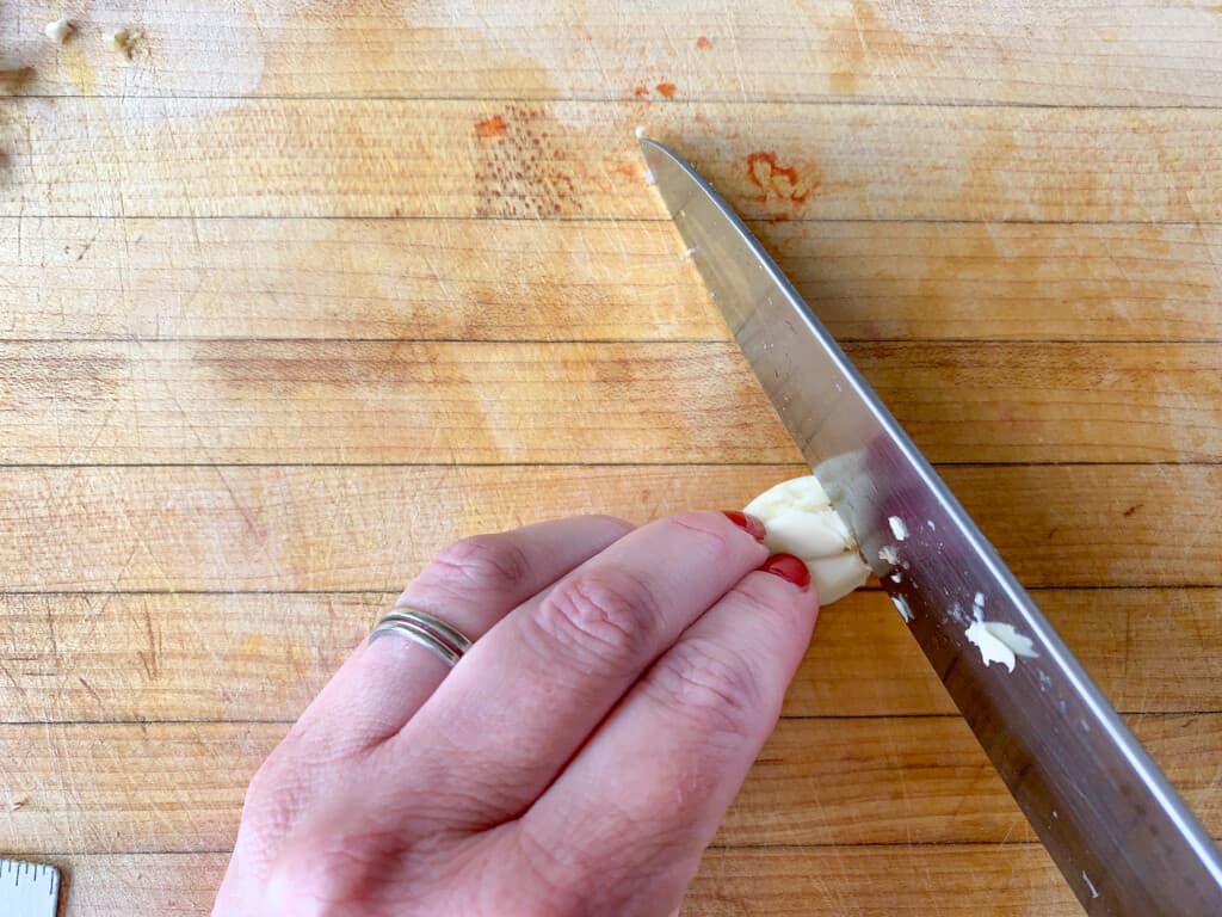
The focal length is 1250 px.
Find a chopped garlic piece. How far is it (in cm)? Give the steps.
Position in the image: (812, 536)
Edge pixels: (773, 487), (855, 589)
Apparent span = sqrt((855 - 773)**2 + (589 - 487)**2) = 131 px
True span ~ 2.6 cm
Distance from the camera = focal length * true span / apparent span = 1250 * 2.6 / 131 = 24.8 cm
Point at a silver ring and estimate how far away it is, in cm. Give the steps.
Position in the image: (424, 632)
Edge pixels: (382, 617), (469, 648)
Apparent span = sqrt((469 - 382)**2 + (648 - 617)**2) = 92 px
True span ~ 1.5 cm
Distance from the camera = focal length * true span / apparent span = 1250 * 1.5 / 92 = 20.4 cm
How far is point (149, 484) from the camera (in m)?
0.262
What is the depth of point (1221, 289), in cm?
27.7
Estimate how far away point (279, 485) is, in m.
0.262
